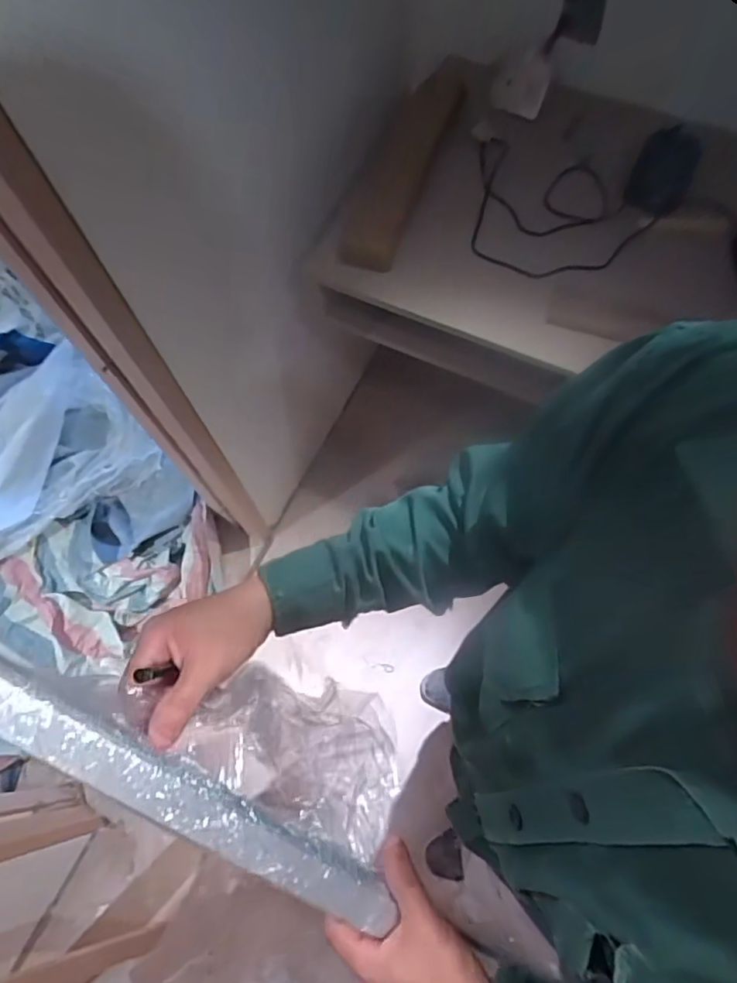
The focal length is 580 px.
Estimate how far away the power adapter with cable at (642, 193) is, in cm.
98.8
